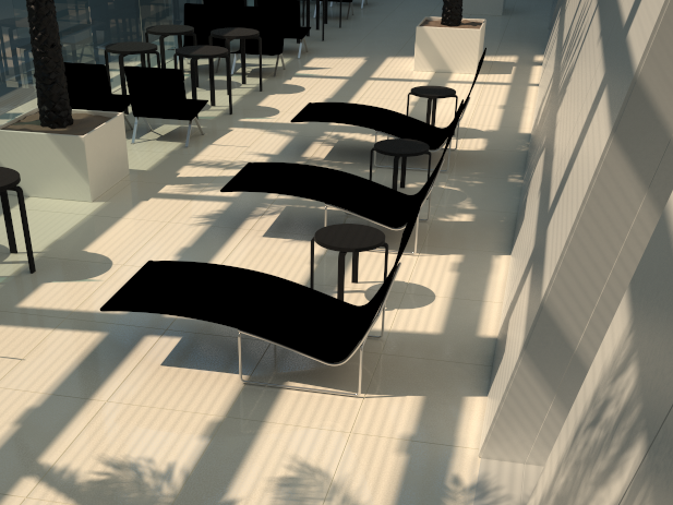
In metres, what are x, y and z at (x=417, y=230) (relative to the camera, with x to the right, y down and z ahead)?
(0.71, -0.17, 8.67)

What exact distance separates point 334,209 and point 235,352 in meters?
3.28

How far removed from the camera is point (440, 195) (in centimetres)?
1037

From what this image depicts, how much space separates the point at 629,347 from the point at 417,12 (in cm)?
1988

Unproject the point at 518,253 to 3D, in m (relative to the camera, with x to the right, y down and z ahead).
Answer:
(1.48, 0.02, 7.97)

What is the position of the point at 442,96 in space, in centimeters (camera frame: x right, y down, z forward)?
(127, -181, 1228)

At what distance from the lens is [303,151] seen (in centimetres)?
1187

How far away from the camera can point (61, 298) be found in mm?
7729

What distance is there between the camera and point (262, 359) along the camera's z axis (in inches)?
268

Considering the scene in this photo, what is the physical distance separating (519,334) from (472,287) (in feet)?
7.80

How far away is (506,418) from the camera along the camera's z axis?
18.1 ft

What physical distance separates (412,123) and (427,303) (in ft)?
14.3

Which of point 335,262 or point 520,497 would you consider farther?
point 335,262

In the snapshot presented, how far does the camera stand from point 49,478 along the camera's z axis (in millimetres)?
5333

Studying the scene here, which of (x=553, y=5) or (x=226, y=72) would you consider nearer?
(x=226, y=72)

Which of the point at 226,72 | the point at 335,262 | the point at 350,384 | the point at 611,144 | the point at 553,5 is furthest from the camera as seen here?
the point at 553,5

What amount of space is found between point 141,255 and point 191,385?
8.17 ft

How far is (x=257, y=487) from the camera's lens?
17.4 feet

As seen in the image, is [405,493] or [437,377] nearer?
[405,493]

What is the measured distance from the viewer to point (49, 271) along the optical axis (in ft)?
27.1

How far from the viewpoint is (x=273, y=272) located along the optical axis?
8.33 metres

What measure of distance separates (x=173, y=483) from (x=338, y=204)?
13.0 feet

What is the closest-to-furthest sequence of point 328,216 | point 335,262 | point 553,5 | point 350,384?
1. point 350,384
2. point 335,262
3. point 328,216
4. point 553,5
